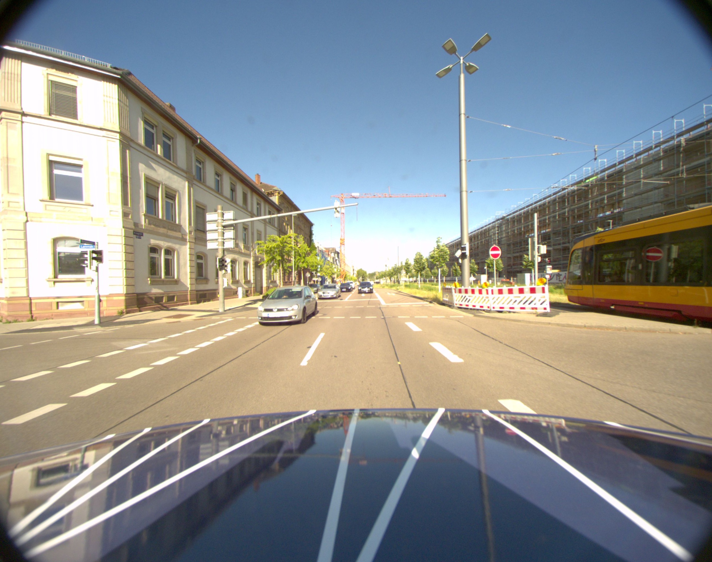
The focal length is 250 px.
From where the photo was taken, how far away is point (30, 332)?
983 cm

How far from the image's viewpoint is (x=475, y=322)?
939cm

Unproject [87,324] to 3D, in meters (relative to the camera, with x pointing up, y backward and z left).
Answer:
(-1.80, -11.12, 12.00)

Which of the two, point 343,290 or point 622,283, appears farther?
point 343,290

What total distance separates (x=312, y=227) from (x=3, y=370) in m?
53.7

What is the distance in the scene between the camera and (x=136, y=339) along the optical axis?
8182mm

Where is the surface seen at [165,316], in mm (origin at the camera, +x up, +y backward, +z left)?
(-1718, -13064, 10042)

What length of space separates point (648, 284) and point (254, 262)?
2894 centimetres

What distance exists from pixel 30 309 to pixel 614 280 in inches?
950

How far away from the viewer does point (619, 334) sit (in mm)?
6615

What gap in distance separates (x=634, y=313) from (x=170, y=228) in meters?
22.9

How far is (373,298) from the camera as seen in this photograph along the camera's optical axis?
73.7ft

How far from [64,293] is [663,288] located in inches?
922

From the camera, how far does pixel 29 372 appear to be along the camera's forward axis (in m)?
5.15

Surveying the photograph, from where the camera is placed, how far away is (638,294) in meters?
8.18

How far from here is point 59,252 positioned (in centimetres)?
1183

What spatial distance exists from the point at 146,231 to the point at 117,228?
1.55 metres

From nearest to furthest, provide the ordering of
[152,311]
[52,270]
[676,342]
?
[676,342]
[52,270]
[152,311]

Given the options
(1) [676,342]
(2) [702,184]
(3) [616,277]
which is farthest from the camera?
(2) [702,184]

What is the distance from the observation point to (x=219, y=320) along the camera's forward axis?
1197 centimetres

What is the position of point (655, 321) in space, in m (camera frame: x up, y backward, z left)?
(-1.23, -8.15, -9.72)

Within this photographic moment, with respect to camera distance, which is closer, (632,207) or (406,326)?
(406,326)

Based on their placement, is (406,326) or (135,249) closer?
(406,326)
